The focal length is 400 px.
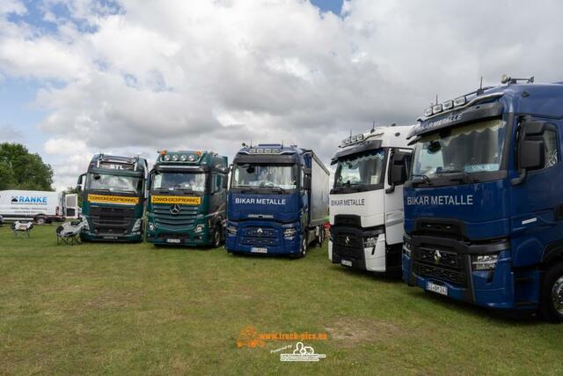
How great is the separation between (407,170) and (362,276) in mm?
2989

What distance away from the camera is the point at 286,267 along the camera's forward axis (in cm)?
1059

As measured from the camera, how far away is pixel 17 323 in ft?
17.5

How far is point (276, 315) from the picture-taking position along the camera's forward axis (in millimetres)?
5941

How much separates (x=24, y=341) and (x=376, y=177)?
21.9ft

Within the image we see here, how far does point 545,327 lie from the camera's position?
555 cm

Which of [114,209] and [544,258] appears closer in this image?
[544,258]

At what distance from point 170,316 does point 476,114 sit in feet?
17.5

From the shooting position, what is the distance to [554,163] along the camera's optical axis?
575 cm

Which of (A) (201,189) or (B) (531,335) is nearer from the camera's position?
(B) (531,335)

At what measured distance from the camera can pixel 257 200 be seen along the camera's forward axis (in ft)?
37.7

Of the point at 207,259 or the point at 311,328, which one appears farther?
the point at 207,259

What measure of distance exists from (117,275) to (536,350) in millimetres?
7991

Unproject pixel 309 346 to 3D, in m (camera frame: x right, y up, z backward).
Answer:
(0.32, -1.85, -4.67)

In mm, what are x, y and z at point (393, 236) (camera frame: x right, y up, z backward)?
(2379, -1026, -8461)

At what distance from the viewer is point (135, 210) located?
15367 mm

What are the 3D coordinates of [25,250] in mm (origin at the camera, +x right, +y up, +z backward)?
(-8729, -2126, -13578)

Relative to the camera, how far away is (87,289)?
7512mm

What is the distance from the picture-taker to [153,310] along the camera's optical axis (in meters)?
6.11

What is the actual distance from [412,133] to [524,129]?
6.87ft

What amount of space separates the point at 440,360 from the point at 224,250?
1032 centimetres

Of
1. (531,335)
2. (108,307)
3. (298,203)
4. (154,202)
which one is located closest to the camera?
(531,335)

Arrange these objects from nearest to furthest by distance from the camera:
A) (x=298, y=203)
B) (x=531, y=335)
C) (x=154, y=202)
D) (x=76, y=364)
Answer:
(x=76, y=364) < (x=531, y=335) < (x=298, y=203) < (x=154, y=202)
